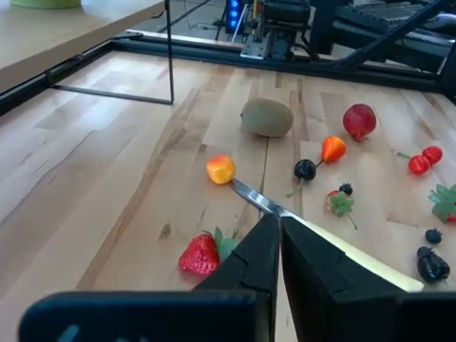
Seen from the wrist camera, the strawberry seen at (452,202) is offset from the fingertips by 200 millimeters right.
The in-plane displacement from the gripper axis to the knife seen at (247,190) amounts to 15 millimeters left and 75 millimeters down.
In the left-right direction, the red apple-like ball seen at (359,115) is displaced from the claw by 142 millimeters right.
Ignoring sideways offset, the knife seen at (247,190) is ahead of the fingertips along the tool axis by 210 millimeters.
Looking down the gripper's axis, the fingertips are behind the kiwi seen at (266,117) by 315 millimeters.
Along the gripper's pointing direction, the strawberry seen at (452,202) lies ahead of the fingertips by 194 millimeters.
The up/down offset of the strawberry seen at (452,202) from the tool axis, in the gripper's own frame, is 82 millimeters down.
